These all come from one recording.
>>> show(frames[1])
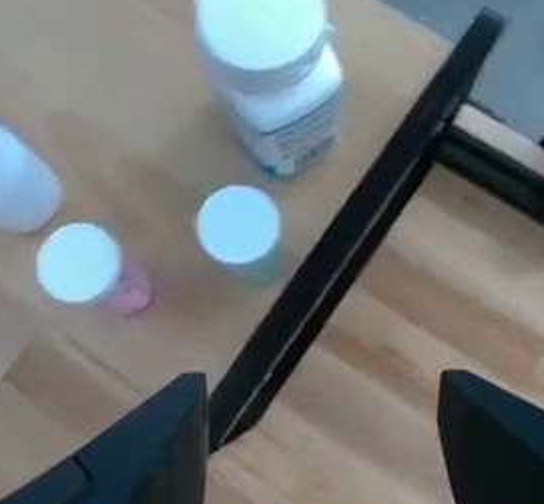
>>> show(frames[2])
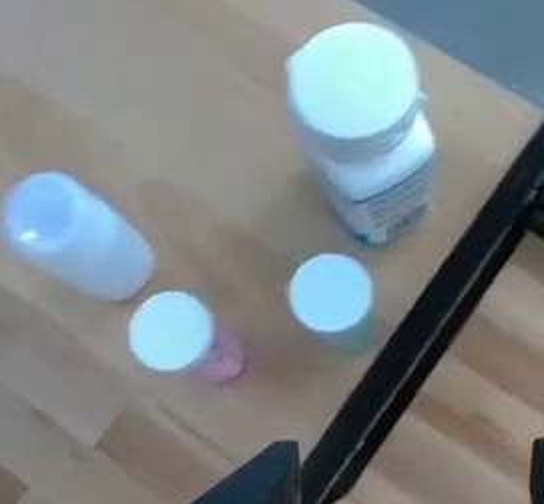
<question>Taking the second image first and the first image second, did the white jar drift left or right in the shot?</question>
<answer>left</answer>
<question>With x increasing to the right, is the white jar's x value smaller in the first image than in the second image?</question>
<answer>yes</answer>
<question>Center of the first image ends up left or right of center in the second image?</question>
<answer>right</answer>
